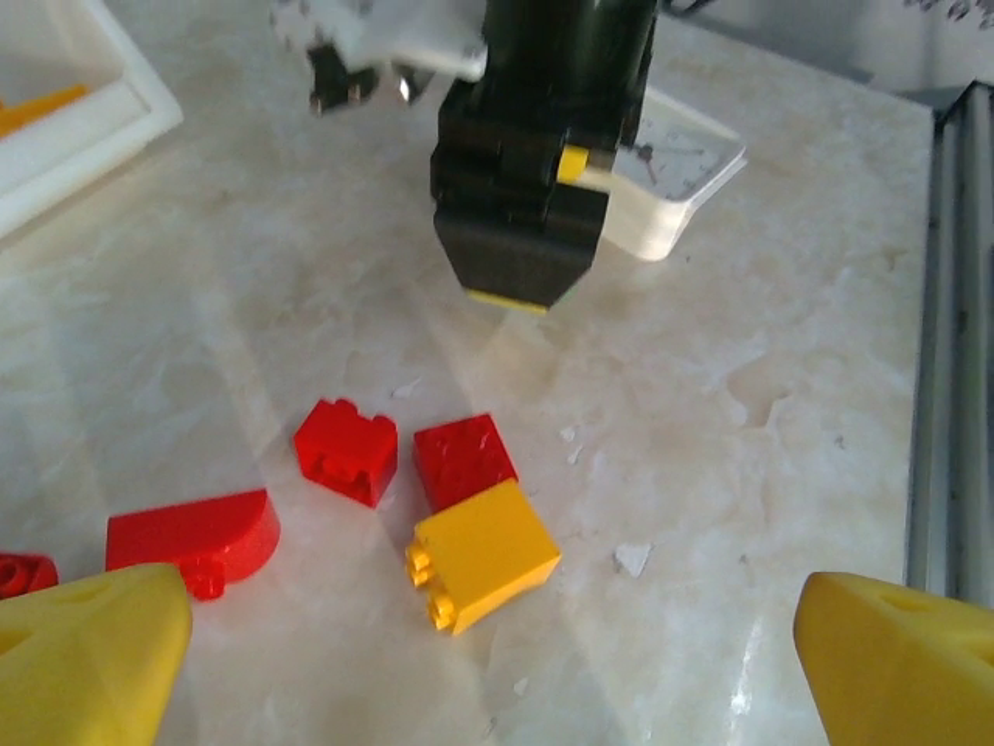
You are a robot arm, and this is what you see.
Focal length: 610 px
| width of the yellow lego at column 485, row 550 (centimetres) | 4.2 |
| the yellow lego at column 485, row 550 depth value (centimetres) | 19.6 |
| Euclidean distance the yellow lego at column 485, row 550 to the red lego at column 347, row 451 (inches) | 2.3 |
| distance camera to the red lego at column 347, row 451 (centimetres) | 21.1 |
